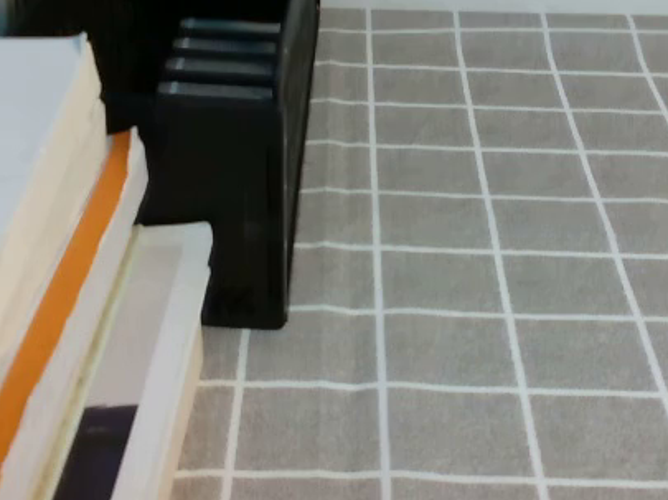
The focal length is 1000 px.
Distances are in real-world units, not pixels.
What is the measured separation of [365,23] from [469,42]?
2.33 inches

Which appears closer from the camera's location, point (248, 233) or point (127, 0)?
point (248, 233)

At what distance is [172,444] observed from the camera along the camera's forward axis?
0.279 meters

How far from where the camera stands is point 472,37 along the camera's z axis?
22.06 inches

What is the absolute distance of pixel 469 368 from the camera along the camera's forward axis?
350 mm

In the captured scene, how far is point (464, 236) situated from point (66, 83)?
0.192 meters

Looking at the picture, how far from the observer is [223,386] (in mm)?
338

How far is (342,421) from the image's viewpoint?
12.86 inches

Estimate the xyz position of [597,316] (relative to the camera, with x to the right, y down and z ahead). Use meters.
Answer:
(0.100, 0.025, 0.376)

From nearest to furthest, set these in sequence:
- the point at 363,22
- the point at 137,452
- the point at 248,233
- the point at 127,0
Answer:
the point at 137,452
the point at 248,233
the point at 127,0
the point at 363,22

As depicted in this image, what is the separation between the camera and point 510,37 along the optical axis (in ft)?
1.846

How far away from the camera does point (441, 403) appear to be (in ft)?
1.100

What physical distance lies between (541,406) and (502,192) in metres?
0.131

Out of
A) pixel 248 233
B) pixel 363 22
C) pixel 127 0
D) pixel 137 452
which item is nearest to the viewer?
pixel 137 452

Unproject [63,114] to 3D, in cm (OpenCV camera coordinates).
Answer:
(-7.0, -3.5, 26.4)

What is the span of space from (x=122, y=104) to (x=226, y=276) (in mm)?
71

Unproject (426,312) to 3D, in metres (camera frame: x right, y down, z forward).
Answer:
(0.035, 0.024, 0.373)

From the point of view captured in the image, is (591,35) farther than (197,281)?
Yes

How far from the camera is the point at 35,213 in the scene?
24.3cm

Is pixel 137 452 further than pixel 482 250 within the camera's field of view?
No

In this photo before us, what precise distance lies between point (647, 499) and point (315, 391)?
4.41 inches

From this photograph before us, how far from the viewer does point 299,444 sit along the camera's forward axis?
318 mm

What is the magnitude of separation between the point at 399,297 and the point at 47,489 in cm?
17.3
